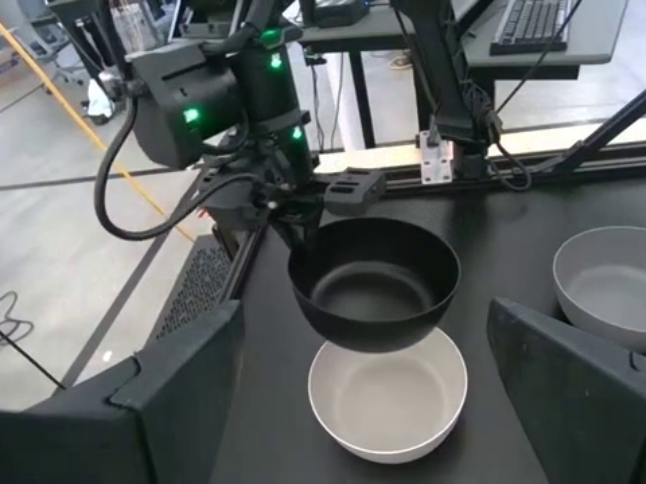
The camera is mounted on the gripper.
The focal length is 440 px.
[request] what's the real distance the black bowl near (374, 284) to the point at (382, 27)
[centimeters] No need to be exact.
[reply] Just about 88 cm.
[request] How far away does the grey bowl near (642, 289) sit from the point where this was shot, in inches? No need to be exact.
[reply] Around 20 in.
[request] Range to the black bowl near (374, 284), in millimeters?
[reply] 459 mm, roughly.
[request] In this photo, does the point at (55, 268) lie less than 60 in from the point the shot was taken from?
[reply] nope
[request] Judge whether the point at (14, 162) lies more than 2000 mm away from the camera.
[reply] yep
